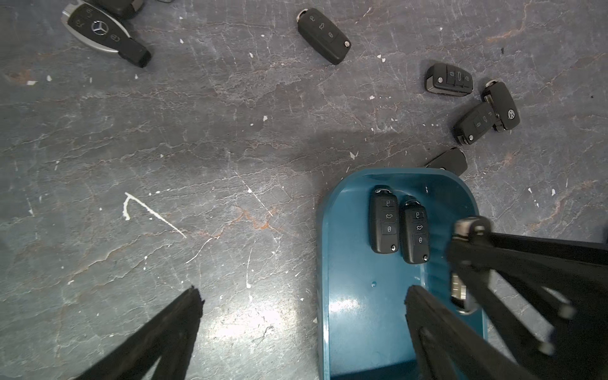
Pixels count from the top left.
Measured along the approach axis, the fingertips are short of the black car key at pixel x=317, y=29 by 0.227 m.
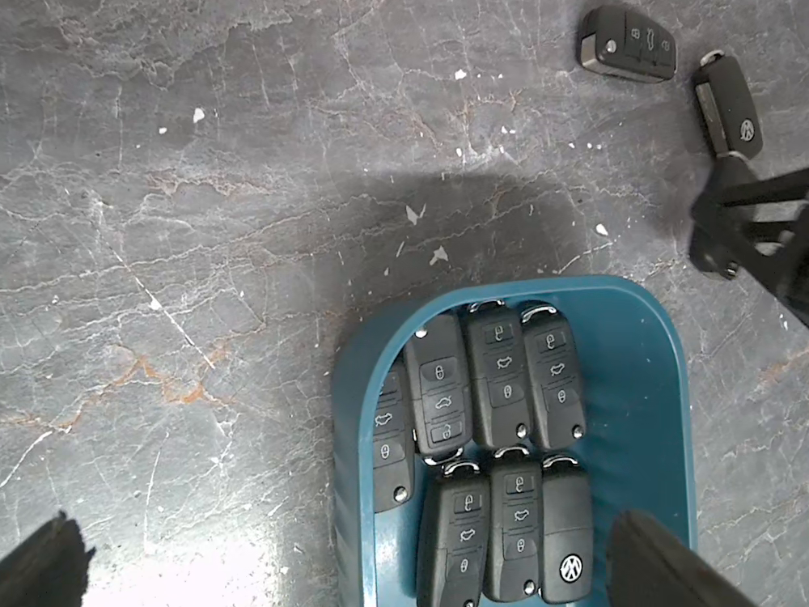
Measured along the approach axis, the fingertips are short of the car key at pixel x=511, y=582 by 0.107 m.
